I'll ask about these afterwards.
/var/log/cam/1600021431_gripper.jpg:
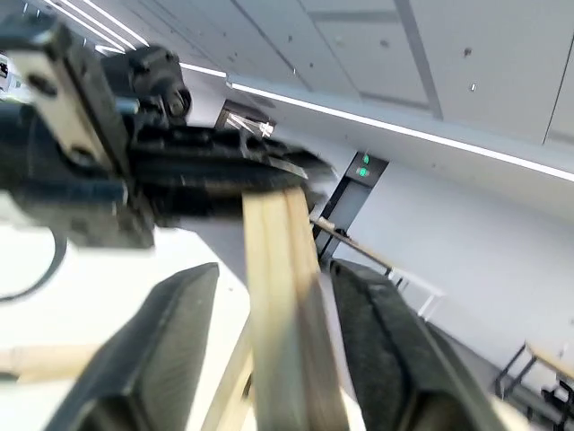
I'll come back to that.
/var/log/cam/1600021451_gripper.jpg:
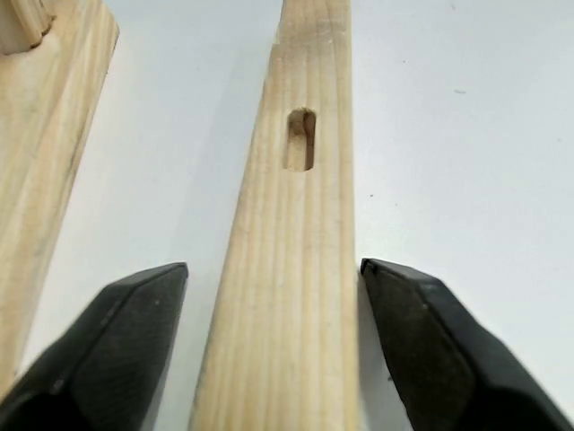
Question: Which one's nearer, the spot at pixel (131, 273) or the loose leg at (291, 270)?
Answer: The loose leg at (291, 270) is nearer the lens.

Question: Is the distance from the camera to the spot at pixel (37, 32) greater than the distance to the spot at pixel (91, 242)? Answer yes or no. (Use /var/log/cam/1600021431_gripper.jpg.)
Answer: no

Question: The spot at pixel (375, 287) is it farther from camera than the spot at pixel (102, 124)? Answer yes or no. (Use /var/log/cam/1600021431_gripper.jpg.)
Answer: no

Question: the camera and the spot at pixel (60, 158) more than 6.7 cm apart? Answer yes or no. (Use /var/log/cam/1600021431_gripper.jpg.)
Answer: yes

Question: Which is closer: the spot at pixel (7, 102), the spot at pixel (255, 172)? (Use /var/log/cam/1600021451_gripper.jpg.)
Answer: The spot at pixel (255, 172) is closer.

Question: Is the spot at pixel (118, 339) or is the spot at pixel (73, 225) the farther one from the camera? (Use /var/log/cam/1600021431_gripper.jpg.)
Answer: The spot at pixel (73, 225) is deeper.

